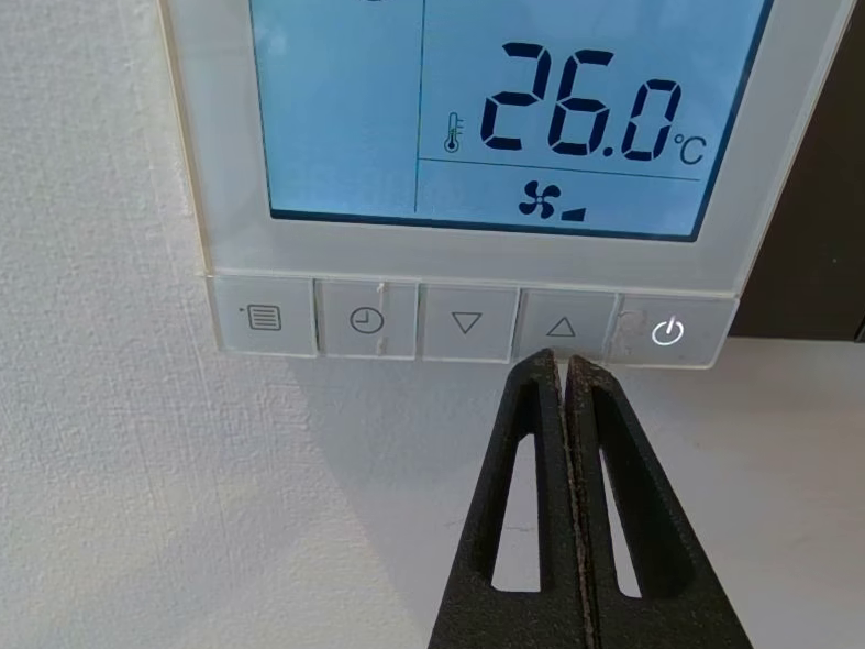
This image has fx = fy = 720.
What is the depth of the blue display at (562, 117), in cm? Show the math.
True size ~ 6.3 cm
Edge pixels: (262, 117), (734, 117)
Size in the image = 734 - 262 = 472 px
Distance = focal length * true size / size in the image = 720 * 6.3 / 472 = 9.6 cm
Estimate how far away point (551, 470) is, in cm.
10.0
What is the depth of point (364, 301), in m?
0.11
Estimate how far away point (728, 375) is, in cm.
14.8
